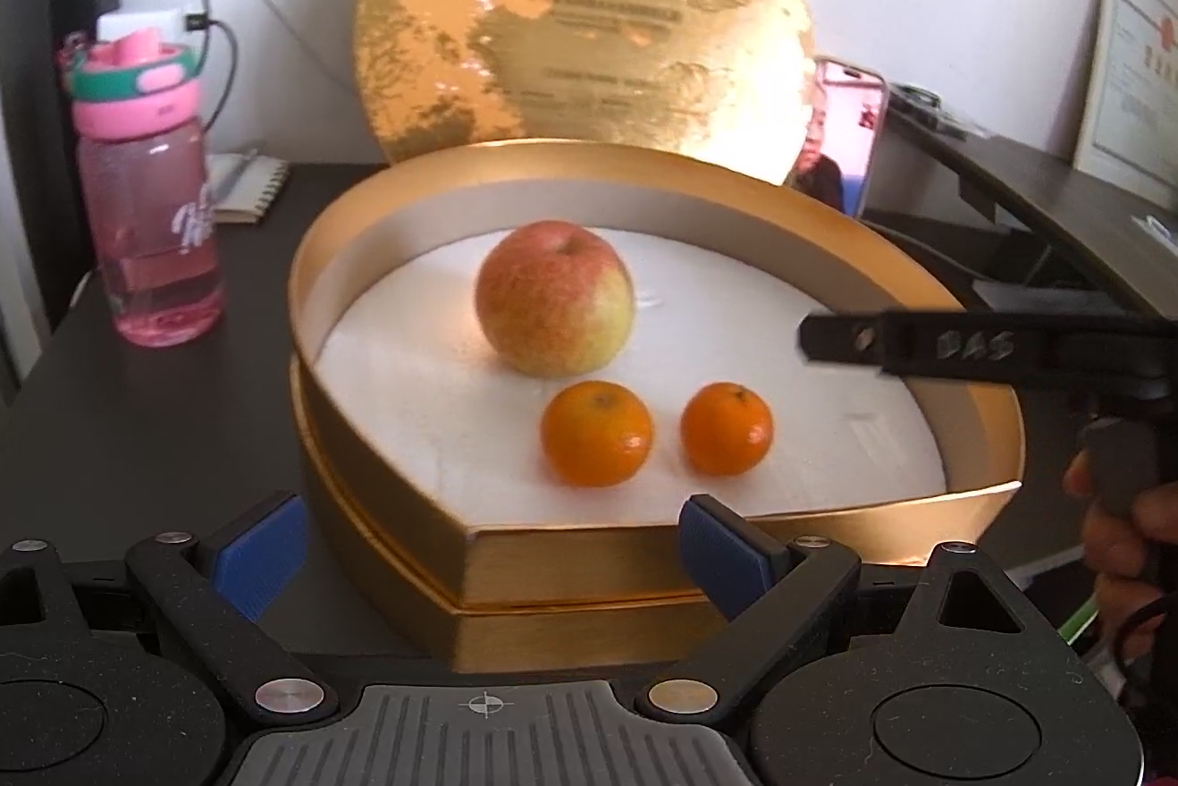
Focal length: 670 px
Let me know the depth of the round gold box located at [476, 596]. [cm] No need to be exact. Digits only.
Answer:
19
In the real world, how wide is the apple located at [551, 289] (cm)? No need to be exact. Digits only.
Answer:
8
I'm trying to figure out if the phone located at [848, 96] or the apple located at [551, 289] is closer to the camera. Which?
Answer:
apple
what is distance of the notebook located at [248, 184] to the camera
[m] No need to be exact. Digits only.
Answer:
0.50
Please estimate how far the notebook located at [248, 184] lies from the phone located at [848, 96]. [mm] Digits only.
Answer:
554
